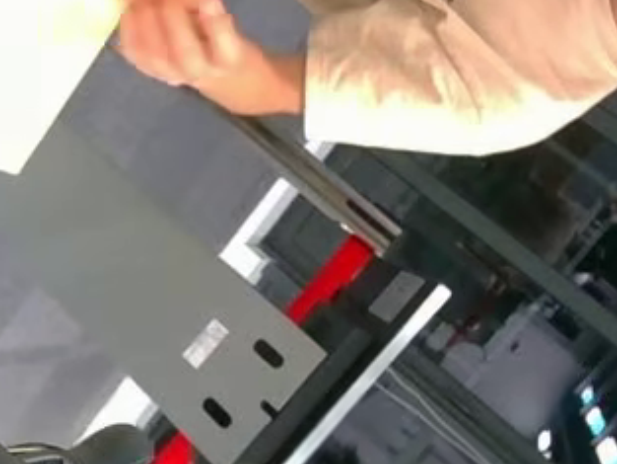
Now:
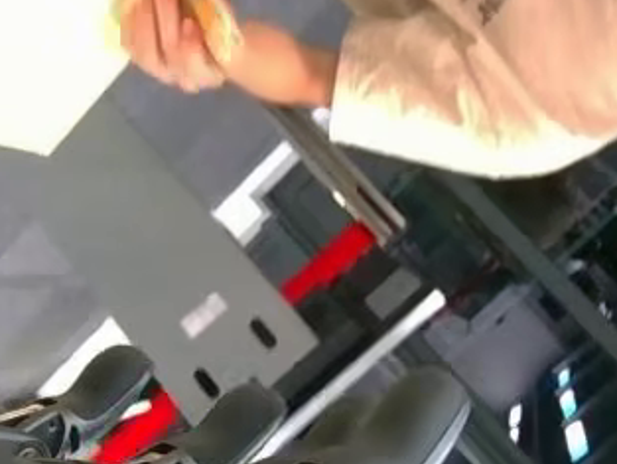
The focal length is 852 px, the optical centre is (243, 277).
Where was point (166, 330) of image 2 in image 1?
[170, 366]
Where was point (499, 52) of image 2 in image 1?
[470, 25]
